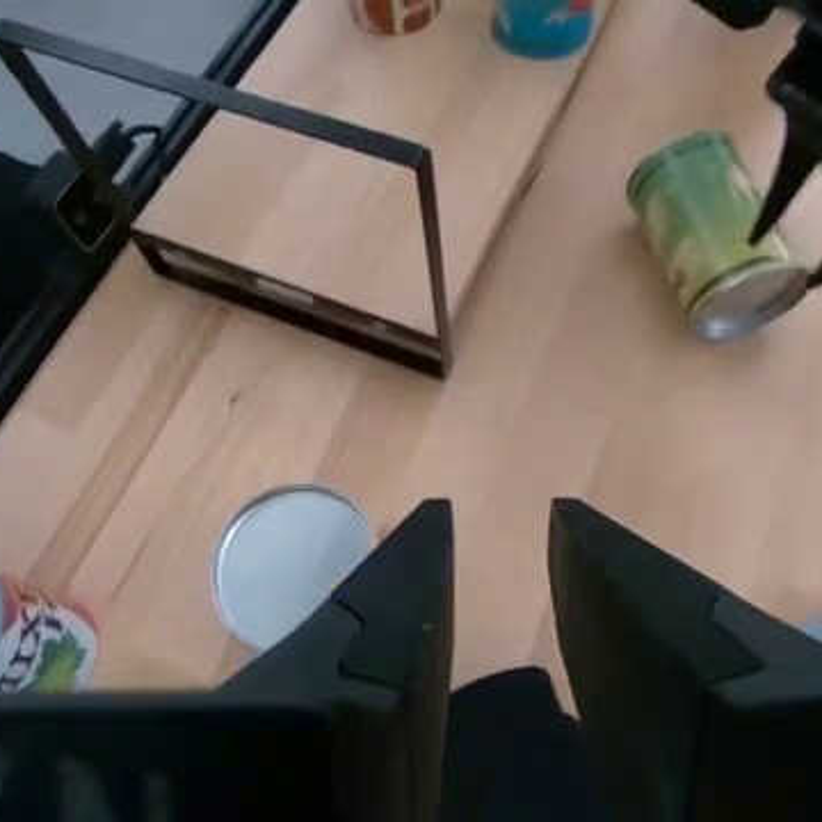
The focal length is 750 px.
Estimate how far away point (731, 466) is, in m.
0.400
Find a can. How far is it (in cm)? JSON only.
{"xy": [738, 281], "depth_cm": 37.8}
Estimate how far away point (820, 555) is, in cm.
37.8
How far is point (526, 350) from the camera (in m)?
0.436
